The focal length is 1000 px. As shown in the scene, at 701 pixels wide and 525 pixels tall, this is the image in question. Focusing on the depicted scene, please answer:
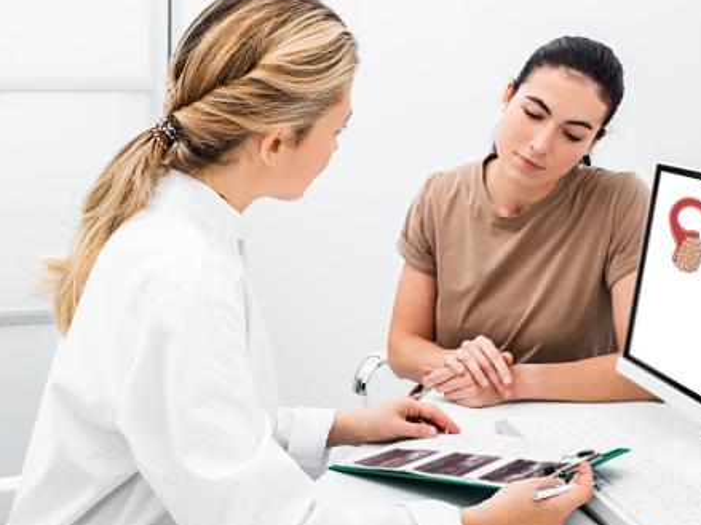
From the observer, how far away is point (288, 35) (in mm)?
1144

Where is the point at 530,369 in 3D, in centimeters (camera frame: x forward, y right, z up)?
(171, 31, -18)

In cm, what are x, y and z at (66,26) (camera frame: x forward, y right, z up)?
(263, -76, 63)

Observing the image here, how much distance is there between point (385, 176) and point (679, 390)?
4.55 ft

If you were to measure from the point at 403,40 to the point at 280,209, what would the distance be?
0.57 m

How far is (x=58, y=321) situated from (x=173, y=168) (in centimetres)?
25

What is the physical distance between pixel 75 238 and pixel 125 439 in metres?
0.29

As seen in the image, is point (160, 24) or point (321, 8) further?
point (160, 24)

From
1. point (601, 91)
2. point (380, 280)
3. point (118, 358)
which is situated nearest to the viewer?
point (118, 358)

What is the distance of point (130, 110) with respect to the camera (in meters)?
2.73

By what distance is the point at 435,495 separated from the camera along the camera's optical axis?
129 cm

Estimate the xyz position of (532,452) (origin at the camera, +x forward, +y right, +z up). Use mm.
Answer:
(1383, 250, -261)

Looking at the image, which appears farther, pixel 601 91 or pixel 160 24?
pixel 160 24

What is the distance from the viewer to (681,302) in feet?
4.85

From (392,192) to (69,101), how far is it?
35.9 inches

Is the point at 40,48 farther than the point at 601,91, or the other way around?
the point at 40,48

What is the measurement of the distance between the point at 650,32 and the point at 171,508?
179 cm

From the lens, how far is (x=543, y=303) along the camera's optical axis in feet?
6.10

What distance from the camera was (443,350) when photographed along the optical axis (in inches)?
73.0

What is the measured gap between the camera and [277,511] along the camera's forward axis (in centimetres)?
99

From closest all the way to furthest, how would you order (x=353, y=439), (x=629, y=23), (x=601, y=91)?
1. (x=353, y=439)
2. (x=601, y=91)
3. (x=629, y=23)

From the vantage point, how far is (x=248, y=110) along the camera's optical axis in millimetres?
1129

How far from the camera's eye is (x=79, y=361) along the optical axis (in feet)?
3.47
